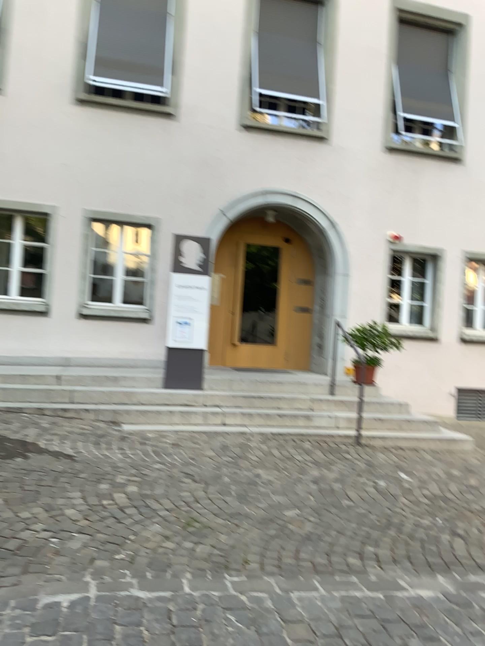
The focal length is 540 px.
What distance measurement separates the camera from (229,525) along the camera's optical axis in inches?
140

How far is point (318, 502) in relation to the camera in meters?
4.10

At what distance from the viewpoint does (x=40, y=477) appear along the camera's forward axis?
406 centimetres

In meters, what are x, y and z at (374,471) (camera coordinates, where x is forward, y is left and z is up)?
(4.91, -1.21, -1.43)

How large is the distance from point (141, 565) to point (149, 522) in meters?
0.57

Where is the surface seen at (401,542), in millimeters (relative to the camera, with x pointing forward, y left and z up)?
(3496, -1040, -1473)

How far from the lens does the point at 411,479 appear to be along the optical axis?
4.80 m

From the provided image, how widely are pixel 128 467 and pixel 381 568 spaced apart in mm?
2275

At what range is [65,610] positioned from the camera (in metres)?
2.39

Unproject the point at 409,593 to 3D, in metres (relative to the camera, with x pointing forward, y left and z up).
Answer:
(2.82, -0.88, -1.45)

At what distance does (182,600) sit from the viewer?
2553 mm

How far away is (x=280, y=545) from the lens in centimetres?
331

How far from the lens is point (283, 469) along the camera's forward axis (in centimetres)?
483

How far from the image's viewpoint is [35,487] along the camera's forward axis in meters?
3.85
